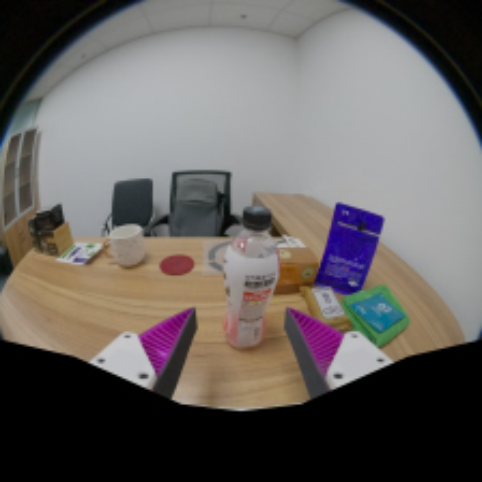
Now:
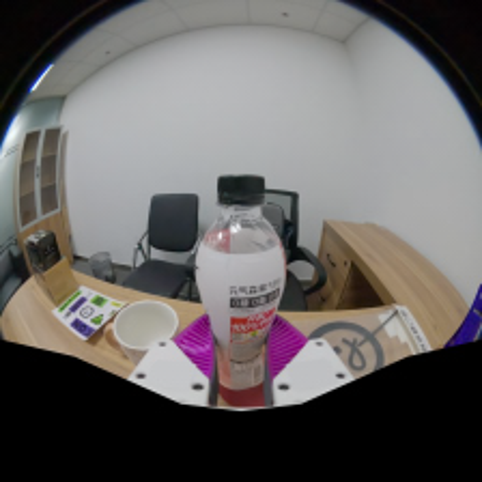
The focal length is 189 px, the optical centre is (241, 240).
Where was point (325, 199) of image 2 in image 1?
[260, 176]
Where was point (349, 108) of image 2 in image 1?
[286, 99]
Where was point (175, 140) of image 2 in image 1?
[133, 134]
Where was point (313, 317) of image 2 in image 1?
[219, 239]
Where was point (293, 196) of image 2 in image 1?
[227, 175]
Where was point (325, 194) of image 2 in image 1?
[260, 173]
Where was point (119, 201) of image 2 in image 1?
[86, 190]
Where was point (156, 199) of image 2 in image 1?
[118, 185]
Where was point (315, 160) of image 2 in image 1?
[250, 145]
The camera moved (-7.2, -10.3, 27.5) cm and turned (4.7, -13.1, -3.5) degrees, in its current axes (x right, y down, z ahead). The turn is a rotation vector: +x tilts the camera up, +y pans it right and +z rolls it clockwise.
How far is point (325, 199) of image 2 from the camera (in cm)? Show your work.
In image 1: (260, 176)
Lens distortion: too large to triangulate
Depth by eye: about 131.0 cm
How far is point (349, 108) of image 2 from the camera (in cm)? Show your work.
In image 1: (286, 99)
Lens distortion: too large to triangulate
Depth by eye: about 101.2 cm
